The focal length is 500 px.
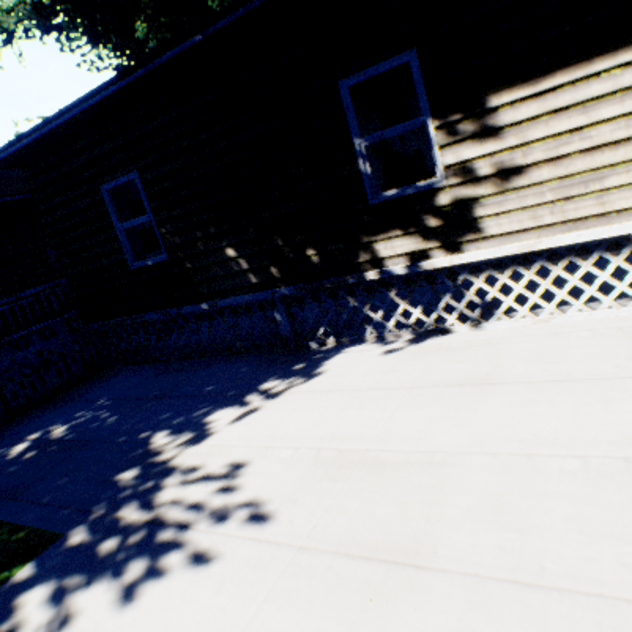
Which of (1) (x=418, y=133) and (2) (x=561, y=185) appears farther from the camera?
(1) (x=418, y=133)

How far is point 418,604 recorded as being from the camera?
2900 millimetres

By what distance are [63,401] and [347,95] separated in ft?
24.3

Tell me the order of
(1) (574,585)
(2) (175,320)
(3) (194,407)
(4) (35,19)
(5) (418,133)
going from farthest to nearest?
(4) (35,19) → (5) (418,133) → (2) (175,320) → (3) (194,407) → (1) (574,585)

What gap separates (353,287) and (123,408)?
13.4ft

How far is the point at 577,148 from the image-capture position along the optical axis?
5.51 m

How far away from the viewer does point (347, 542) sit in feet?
11.6

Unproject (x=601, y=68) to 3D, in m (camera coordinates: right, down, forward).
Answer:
(2.84, -2.48, 5.18)

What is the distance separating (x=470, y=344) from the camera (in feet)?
21.0

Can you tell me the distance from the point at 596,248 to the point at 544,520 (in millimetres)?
3730

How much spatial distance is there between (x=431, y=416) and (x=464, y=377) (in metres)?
0.85

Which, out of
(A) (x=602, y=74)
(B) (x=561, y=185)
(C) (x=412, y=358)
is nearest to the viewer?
(A) (x=602, y=74)

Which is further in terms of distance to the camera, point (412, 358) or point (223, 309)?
point (223, 309)

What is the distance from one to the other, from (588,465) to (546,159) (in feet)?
11.5

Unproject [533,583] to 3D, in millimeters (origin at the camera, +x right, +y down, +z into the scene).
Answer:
(1183, 1469, 2834)

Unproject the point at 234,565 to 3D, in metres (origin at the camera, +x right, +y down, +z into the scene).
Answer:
(-0.60, 1.80, 3.64)

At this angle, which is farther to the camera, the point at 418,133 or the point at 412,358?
the point at 418,133

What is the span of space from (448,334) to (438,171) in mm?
2165

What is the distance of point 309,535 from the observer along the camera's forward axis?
12.2ft

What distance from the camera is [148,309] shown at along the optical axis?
9567mm

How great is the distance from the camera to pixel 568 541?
3050 millimetres

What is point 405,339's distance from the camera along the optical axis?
23.7 ft

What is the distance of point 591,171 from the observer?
552 cm
